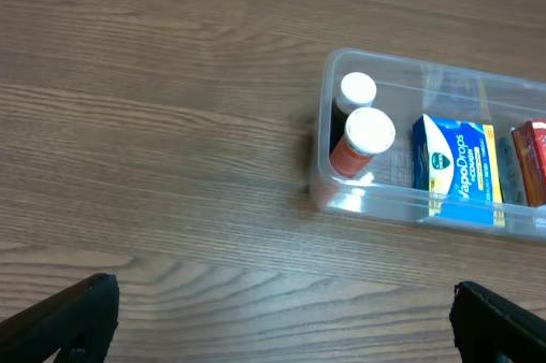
- How far is the fingertip position from the dark bottle at (355, 96)? Tell me briefly.
- Looks like 20.8 cm.
- Estimate the left/right move needed to align the gripper with the container at (422, 87). Tell me briefly.
- About 13.7 cm right, I think.
- What is the remaining forward travel for the fingers to reach the container at (422, 87)? Tell me briefly.
- Roughly 27.1 cm ahead of the tips.
